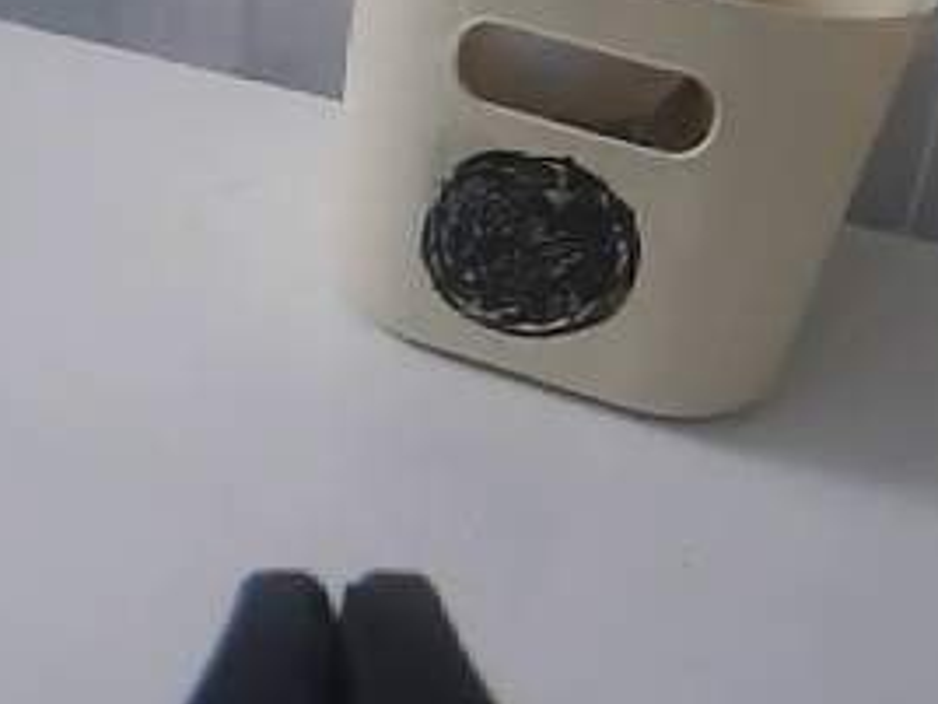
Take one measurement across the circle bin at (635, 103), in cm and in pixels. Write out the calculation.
Actual size ≈ 15.4 cm
Edge pixels: (355, 33), (864, 160)
Size in the image = √((864 - 355)² + (160 - 33)²) = 525 px
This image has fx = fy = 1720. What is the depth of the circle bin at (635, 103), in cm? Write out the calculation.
Distance = focal length × actual size / size in the image = 1720 × 15.4 / 525 = 50.5 cm
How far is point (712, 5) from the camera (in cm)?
46.8
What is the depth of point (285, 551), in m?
0.452
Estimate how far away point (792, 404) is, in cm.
57.3
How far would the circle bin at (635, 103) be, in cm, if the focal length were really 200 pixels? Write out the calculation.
Distance = focal length × actual size / size in the image = 200 × 15.4 / 525 = 5.9 cm
